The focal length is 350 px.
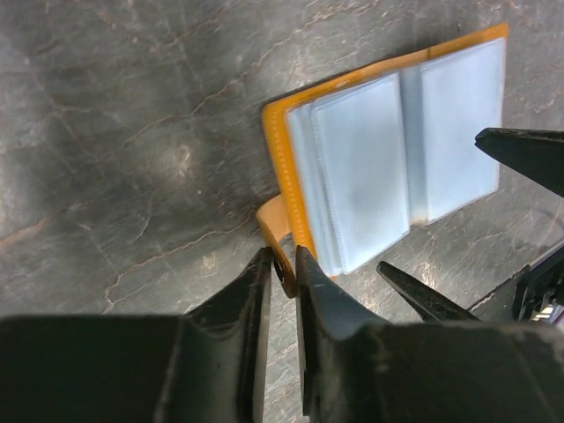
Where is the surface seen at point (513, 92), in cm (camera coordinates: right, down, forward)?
(17.2, -9.2, 26.1)

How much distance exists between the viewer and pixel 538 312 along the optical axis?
41.4 centimetres

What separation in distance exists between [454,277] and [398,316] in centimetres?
7.1

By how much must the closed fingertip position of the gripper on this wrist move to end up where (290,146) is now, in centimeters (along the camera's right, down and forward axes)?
(0.3, -4.9, 0.4)

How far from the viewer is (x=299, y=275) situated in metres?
0.114

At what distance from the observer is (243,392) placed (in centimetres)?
6.1

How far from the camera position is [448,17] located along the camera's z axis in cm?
19.6

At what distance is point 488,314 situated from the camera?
361 mm

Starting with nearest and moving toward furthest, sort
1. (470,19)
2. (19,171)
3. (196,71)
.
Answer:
(19,171), (196,71), (470,19)

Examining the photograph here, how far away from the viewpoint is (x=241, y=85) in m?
0.139

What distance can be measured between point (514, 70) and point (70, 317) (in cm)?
31.1

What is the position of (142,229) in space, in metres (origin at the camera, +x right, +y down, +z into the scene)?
(-0.056, 0.007, 0.133)

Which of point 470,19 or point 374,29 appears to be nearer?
point 374,29

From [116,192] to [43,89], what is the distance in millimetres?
38

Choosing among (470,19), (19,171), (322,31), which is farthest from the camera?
(470,19)

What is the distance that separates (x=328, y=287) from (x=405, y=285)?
0.061m

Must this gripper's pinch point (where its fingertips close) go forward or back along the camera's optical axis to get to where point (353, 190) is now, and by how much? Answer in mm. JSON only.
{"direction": "forward", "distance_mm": 26}

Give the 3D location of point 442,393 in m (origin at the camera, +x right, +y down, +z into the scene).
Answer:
(0.013, 0.016, 0.029)

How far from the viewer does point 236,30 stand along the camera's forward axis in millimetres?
131

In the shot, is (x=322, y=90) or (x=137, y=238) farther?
(x=322, y=90)

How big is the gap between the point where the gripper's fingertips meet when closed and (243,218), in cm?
2.6

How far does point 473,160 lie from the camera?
208mm

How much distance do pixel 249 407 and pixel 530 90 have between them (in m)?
0.319

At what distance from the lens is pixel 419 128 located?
0.616 ft

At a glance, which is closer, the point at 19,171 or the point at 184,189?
the point at 19,171

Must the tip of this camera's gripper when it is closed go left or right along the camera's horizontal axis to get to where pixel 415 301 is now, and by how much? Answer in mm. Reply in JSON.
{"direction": "right", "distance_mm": 55}

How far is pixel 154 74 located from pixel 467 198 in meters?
0.193
